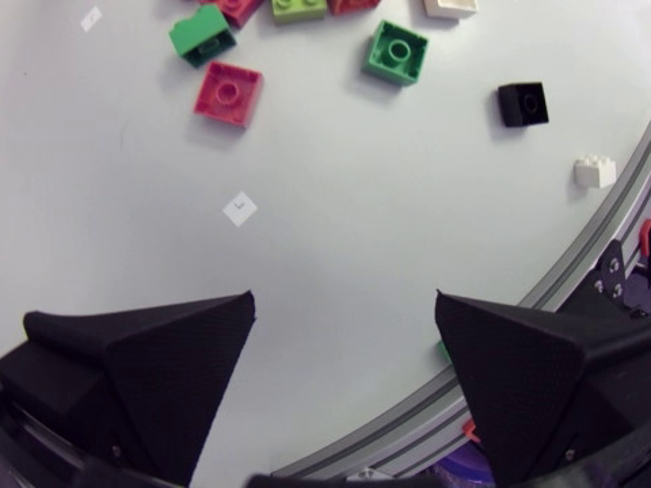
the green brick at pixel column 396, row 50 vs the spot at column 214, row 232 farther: the spot at column 214, row 232
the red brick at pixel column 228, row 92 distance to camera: 15.4 centimetres
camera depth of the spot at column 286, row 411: 24.7 centimetres
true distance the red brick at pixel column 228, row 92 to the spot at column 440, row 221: 16.3 centimetres
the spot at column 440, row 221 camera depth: 20.6 centimetres
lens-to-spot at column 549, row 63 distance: 17.4 centimetres
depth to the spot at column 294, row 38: 16.0 centimetres
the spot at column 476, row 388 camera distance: 7.4 centimetres
